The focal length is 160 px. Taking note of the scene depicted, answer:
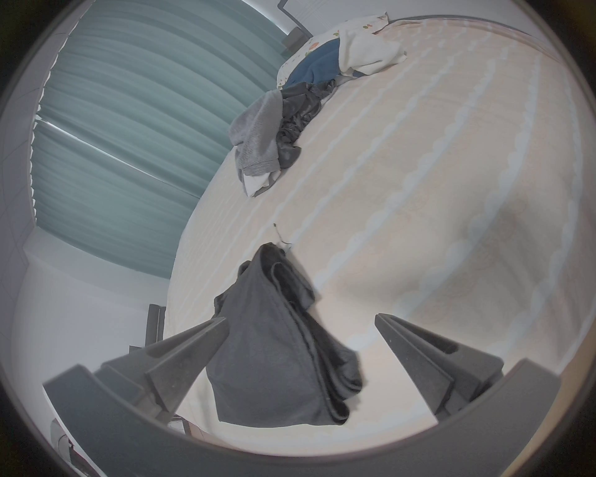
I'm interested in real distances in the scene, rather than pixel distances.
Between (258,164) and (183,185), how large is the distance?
5.115 feet

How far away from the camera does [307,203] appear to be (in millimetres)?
235

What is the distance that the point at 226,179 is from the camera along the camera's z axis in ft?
2.31

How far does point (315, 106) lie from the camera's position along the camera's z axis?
1.019 ft

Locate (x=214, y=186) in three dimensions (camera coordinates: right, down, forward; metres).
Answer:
(-0.512, -0.325, 0.902)

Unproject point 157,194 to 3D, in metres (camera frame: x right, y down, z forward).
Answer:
(-1.439, -0.451, 1.293)

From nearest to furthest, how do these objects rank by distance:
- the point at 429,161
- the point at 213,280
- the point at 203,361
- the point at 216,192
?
the point at 203,361 → the point at 429,161 → the point at 213,280 → the point at 216,192

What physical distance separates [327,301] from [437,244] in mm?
116

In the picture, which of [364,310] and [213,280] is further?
[213,280]

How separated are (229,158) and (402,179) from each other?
1085 millimetres

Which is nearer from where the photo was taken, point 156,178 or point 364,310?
point 364,310

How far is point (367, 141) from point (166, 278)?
301.3 centimetres

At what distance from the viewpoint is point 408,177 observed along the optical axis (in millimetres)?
140

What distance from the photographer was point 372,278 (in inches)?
5.40

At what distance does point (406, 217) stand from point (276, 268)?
157 mm

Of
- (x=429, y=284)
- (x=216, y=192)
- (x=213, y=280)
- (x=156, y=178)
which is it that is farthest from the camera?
(x=156, y=178)

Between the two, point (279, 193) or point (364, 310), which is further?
point (279, 193)

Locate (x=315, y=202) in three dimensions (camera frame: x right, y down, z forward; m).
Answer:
(0.026, -0.052, 0.224)

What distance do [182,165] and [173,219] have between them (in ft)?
2.18

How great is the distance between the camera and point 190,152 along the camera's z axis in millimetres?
1180

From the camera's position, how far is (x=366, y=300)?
13.4cm

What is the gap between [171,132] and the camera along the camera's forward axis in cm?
99.4

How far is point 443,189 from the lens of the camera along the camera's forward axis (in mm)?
112
